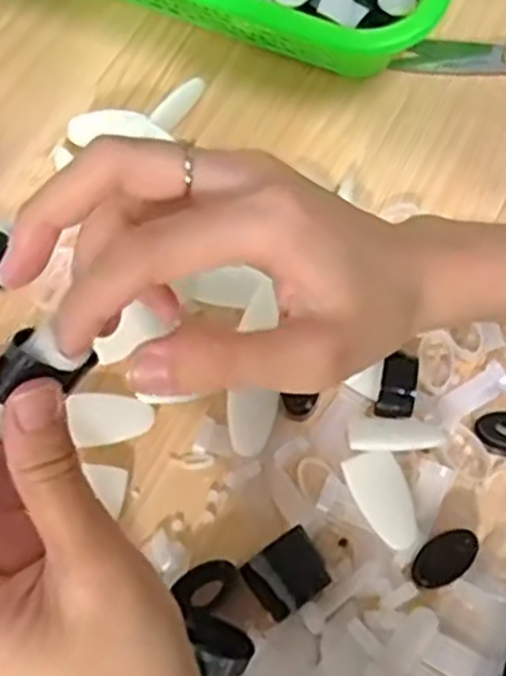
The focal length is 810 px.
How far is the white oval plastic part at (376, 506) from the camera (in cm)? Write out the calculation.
Endpoints: (362, 452), (407, 551)
Physical span ≈ 5.0 cm
Apparent span = √((407 - 362)² + (551 - 452)²) = 109 px
Depth = focal length × physical span / apparent span = 810 × 5.0 / 109 = 37.2 cm
